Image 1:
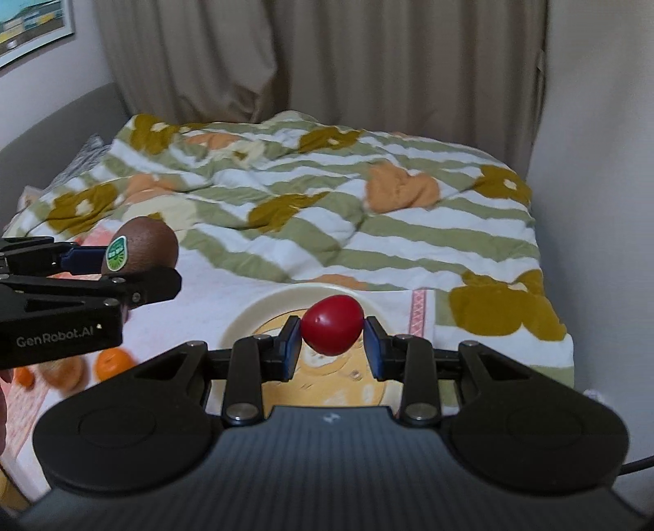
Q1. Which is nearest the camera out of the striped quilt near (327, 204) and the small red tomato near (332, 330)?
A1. The small red tomato.

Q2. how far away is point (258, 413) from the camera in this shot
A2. 5.7 centimetres.

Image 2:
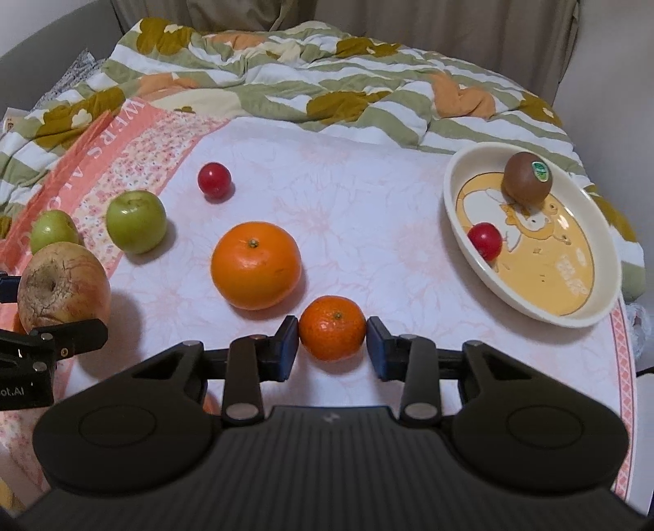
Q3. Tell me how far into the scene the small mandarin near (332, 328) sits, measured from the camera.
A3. 13.4 centimetres.

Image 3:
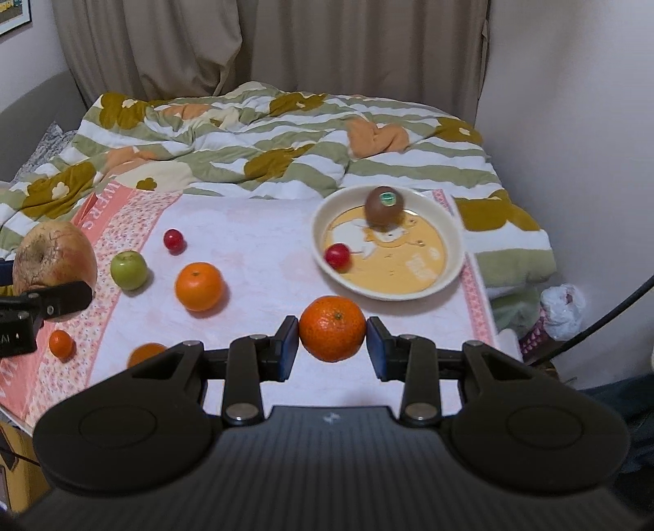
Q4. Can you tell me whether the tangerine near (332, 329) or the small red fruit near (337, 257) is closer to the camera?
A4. The tangerine.

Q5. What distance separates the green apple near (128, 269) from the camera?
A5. 32.0 centimetres.

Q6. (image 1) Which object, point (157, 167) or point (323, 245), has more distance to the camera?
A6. Point (157, 167).

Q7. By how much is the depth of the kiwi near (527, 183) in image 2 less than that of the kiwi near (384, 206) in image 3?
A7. 16.2 centimetres.

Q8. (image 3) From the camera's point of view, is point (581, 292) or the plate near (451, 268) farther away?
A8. Point (581, 292).

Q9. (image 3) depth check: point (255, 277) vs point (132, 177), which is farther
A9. Point (132, 177).

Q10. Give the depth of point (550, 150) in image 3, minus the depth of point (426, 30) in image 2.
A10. -26.6 centimetres.

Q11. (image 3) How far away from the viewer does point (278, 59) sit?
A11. 122.0 centimetres.

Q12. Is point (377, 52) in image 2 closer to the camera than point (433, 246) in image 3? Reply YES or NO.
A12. NO.

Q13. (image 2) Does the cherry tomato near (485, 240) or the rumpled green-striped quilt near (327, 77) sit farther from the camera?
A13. The rumpled green-striped quilt.

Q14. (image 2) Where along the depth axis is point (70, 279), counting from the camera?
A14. 12.6 centimetres.

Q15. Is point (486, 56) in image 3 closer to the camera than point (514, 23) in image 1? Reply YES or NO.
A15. NO.

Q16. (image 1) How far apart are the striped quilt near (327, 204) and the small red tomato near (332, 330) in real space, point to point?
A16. 64.5 centimetres.

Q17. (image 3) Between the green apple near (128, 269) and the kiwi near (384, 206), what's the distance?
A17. 34.0 centimetres.

